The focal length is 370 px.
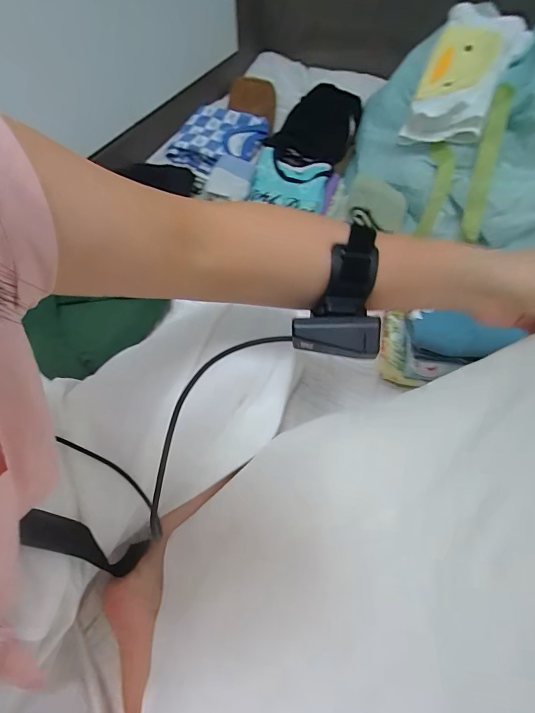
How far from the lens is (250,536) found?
0.391 m

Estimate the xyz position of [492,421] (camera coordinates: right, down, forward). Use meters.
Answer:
(0.192, 0.058, 0.322)

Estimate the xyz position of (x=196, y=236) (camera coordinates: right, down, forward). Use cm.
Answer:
(-5.2, -8.5, 27.1)

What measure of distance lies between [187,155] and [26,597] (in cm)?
79.1

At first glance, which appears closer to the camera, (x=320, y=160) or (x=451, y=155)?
(x=451, y=155)

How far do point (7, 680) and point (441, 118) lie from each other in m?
0.825

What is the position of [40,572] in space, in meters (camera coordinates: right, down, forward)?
(-0.196, 0.188, 0.293)

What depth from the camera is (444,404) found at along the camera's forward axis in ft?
1.159

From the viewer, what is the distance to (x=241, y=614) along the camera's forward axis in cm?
35.2

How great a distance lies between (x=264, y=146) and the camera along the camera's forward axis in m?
0.826

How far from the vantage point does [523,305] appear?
0.293 metres

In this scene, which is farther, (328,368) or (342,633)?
(328,368)

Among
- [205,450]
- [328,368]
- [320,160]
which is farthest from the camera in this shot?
[320,160]

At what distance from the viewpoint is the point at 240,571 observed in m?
0.374

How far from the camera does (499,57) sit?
2.047 ft

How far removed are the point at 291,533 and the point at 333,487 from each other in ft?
0.221

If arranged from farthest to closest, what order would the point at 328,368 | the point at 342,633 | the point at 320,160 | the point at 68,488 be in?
1. the point at 320,160
2. the point at 328,368
3. the point at 68,488
4. the point at 342,633

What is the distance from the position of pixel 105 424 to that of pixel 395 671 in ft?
1.187

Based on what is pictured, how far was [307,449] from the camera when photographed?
41.4 cm

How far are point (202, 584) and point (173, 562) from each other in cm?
4.2

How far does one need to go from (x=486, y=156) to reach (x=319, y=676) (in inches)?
28.18

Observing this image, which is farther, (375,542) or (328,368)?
(328,368)

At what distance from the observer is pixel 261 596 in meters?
0.357
